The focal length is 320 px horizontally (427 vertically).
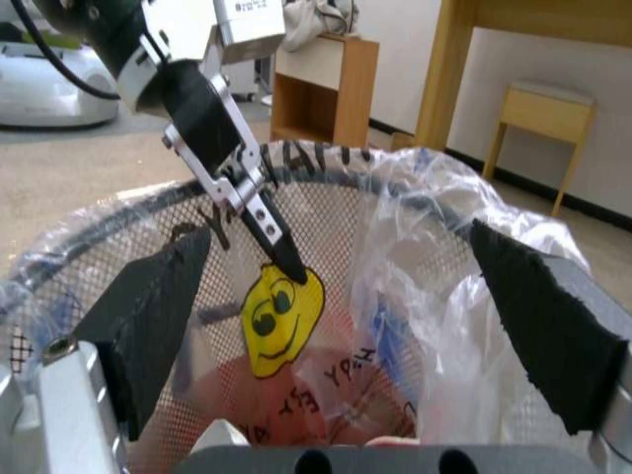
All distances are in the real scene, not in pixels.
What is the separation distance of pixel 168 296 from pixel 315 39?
4.831 ft

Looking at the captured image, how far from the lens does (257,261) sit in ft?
0.770

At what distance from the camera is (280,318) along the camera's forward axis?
0.243m

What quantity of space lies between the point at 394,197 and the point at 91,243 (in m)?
0.172

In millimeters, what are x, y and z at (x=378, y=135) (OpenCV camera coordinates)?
(428, -538, 2237)

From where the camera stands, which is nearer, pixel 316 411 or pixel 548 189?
pixel 316 411

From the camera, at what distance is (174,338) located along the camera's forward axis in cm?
9.7

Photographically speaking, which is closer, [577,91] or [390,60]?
[577,91]

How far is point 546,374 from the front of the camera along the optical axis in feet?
0.298

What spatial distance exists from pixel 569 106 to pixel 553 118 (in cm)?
6.3

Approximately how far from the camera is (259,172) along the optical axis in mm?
211

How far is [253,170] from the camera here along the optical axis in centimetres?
21.0

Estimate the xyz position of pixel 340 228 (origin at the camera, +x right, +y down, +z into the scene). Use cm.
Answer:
(1.6, -0.5, 23.1)

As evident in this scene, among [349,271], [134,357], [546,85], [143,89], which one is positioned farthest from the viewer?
[546,85]

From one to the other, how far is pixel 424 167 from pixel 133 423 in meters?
0.174

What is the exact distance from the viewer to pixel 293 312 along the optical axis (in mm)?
243

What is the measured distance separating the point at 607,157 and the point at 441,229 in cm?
189.0

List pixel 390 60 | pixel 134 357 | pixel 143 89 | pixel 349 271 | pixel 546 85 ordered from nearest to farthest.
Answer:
1. pixel 134 357
2. pixel 143 89
3. pixel 349 271
4. pixel 546 85
5. pixel 390 60

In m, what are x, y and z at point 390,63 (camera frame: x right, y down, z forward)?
(0.487, -0.878, 2.150)

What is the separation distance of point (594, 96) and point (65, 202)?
2.210 meters

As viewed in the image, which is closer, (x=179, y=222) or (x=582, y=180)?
(x=179, y=222)

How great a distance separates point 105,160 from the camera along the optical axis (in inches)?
51.96

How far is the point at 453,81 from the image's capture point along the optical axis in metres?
1.710
